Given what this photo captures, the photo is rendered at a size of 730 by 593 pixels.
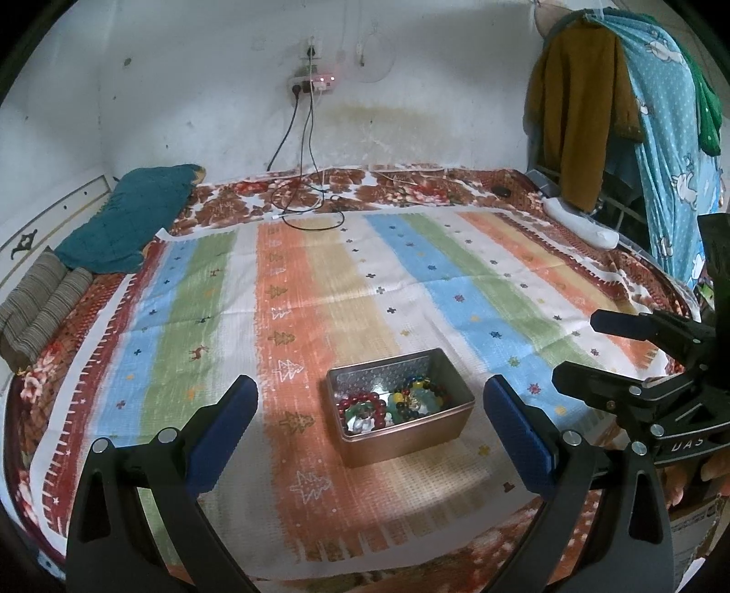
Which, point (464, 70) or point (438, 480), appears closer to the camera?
point (438, 480)

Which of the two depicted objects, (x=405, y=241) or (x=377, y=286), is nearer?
(x=377, y=286)

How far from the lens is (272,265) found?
0.583 m

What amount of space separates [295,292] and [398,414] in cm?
30.2

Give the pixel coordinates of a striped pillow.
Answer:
(41,305)

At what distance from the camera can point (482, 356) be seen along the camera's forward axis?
39.7 centimetres

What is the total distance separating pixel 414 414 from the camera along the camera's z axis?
31.9 cm

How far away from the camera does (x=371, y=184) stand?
1.022 m

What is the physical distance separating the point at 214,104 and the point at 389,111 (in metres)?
0.722

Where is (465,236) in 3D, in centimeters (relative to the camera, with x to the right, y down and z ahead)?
(28.0, -18.9, 77.2)

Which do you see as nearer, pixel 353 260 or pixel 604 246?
pixel 353 260

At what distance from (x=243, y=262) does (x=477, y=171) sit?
1159 mm

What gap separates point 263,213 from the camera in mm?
823

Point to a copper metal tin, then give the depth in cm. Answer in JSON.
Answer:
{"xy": [405, 440], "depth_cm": 25.3}

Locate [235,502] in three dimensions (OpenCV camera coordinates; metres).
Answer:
(-0.135, 0.203, 0.205)

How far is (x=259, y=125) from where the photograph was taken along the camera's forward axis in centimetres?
88.7

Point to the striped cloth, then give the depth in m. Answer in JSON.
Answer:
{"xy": [319, 296], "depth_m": 0.509}

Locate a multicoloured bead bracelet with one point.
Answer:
[422,387]

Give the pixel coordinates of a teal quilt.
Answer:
(122,219)

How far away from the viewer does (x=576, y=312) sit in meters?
0.500

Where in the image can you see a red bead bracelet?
[360, 400]

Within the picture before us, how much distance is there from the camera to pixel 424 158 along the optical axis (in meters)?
1.152

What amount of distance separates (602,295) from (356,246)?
0.679 metres
